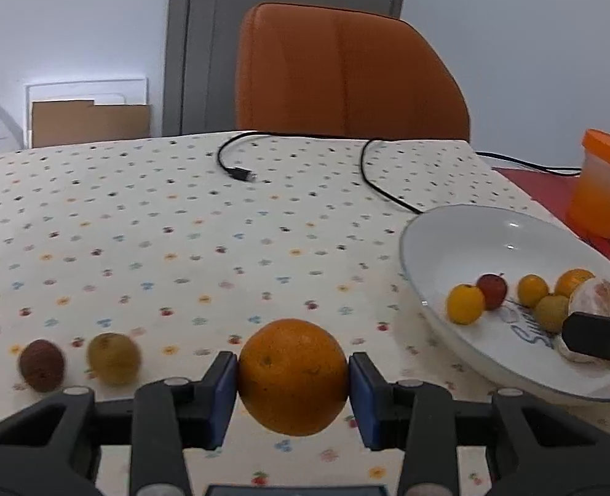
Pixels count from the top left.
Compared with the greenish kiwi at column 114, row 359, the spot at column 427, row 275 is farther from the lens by 9 cm.
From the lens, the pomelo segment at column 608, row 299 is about 19 cm away.
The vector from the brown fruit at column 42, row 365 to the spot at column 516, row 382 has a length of 23 cm.
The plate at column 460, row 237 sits 34 cm from the camera.
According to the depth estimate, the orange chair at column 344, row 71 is 70 cm from the camera.
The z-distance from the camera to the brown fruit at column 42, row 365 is 19 cm.
